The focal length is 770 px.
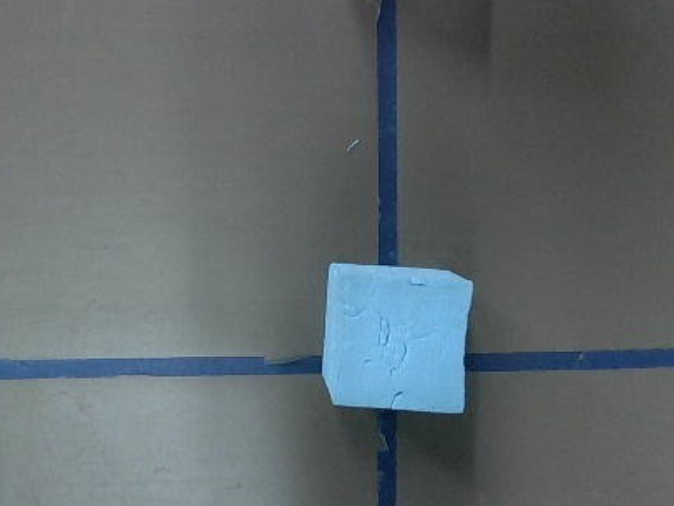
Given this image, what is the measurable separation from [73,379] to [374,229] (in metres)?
0.17

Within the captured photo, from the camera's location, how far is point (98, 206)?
1.272 ft

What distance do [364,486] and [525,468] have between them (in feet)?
0.28

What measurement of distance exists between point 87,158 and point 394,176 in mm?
157

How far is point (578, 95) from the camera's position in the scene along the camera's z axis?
1.321ft

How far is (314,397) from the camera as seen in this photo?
404 millimetres

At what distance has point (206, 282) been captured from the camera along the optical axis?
0.40 meters

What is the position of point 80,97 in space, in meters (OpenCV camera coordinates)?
(-0.130, -0.079, 0.383)

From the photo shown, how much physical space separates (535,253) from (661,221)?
0.219ft

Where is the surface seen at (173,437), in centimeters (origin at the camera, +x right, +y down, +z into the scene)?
(-8.6, 9.7, 39.9)

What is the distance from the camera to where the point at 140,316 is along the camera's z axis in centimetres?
39.3

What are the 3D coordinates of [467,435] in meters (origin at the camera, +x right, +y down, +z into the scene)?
(0.069, 0.097, 0.411)

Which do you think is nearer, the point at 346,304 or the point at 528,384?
the point at 346,304

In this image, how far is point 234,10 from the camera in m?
0.39

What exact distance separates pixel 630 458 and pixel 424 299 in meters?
0.17

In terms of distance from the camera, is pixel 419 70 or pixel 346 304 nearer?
pixel 346 304

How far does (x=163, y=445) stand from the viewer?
0.40 meters

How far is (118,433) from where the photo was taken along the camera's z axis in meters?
0.40

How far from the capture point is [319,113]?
0.39m

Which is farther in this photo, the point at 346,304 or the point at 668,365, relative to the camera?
the point at 668,365

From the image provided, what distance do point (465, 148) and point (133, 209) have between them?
17.3 centimetres
